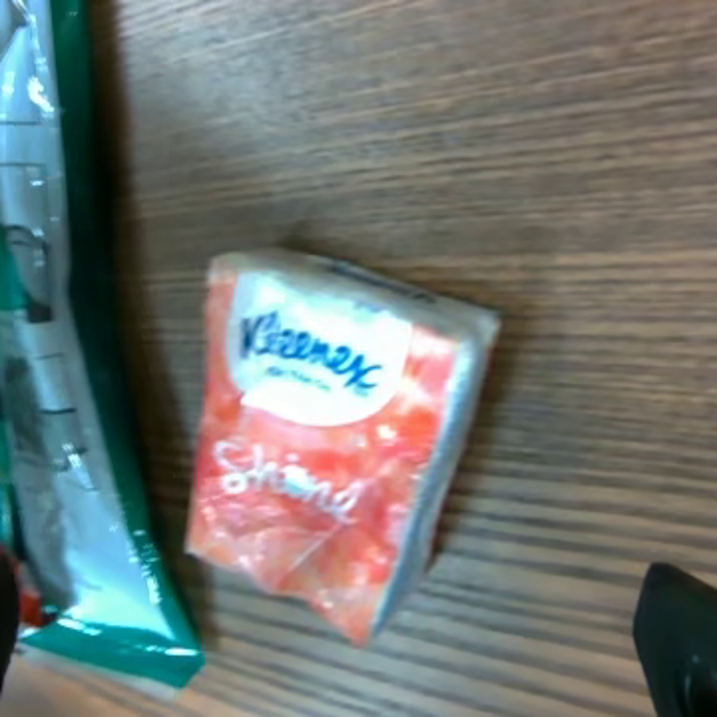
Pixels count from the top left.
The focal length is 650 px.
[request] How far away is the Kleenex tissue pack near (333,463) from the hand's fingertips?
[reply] roughly 0.033 m
